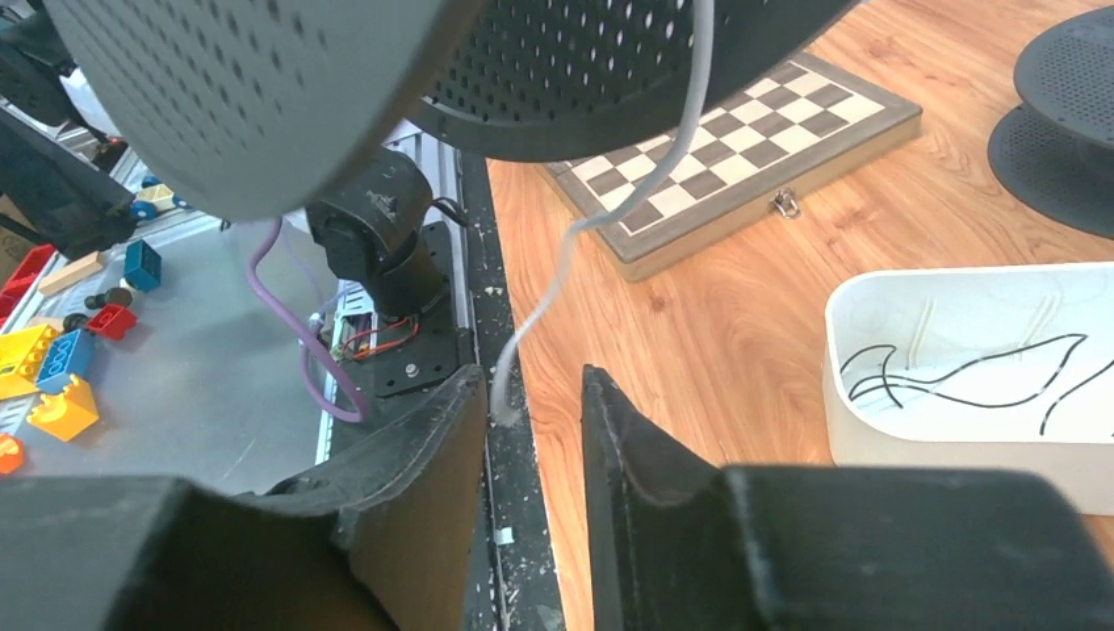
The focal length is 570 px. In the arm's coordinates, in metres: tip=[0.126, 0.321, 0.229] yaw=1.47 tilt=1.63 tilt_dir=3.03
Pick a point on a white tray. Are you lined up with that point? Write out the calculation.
White tray: at (953, 316)
Going straight down, the gripper lands at: (642, 611)
Offset right in the image ≈ 0.197 m
Offset up in the image ≈ 0.128 m
Image right, in the arm's axes = (cos(yaw), sin(yaw)) = (cos(1.47), sin(1.47)) = (0.101, 0.995)
Image up, in the arm's axes = (-sin(yaw), cos(yaw)) = (-0.995, 0.101)
Move = offset right × image right + offset up × image up = 0.197 × (0.101, 0.995) + 0.128 × (-0.995, 0.101) = (-0.107, 0.209) m
Goal = tip + move = (0.126, 0.321) + (-0.107, 0.209) = (0.019, 0.530) m
Distance to move = √((-0.107)² + 0.209²) = 0.235 m
Lined up (within 0.02 m)? 0.235 ≥ 0.02, so no
